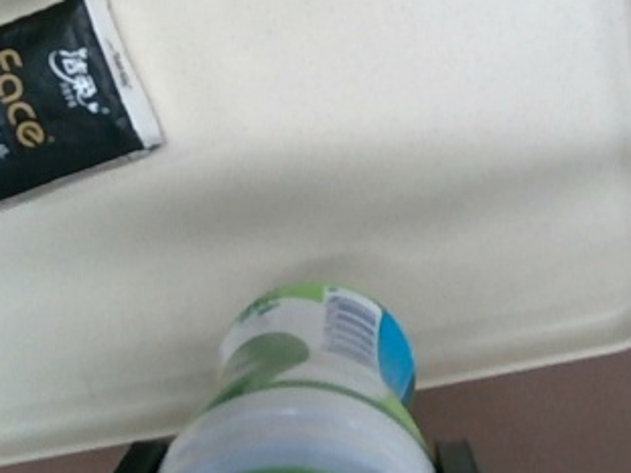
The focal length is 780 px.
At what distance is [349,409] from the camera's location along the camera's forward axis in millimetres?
134

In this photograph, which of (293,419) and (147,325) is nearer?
(293,419)

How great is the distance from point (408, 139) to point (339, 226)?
4.1 cm

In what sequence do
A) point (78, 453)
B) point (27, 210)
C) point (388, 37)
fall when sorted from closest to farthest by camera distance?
point (388, 37), point (27, 210), point (78, 453)

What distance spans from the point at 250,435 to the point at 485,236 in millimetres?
175

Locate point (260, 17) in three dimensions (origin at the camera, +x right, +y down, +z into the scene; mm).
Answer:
(-19, -76, 270)

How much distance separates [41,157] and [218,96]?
0.207 feet

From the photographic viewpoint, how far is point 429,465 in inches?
5.31

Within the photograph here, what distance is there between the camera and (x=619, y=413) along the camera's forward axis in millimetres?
299

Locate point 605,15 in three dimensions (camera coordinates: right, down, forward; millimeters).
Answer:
(100, -76, 260)

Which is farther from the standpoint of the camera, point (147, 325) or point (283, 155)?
point (147, 325)

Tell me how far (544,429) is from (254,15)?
191 millimetres

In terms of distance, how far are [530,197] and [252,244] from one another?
0.103 m

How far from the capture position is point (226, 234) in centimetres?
29.2

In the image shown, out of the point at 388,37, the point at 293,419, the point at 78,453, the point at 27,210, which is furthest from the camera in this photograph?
the point at 78,453

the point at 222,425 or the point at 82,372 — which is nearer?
the point at 222,425

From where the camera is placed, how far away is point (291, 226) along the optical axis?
0.947ft

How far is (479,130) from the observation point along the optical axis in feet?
0.898

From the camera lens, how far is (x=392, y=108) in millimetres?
274

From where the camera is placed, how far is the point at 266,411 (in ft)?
0.435

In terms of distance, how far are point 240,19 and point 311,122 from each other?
44 millimetres

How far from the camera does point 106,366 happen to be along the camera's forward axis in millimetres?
310

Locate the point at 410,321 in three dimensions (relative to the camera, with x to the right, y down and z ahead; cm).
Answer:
(3.6, 3.2, 29.4)
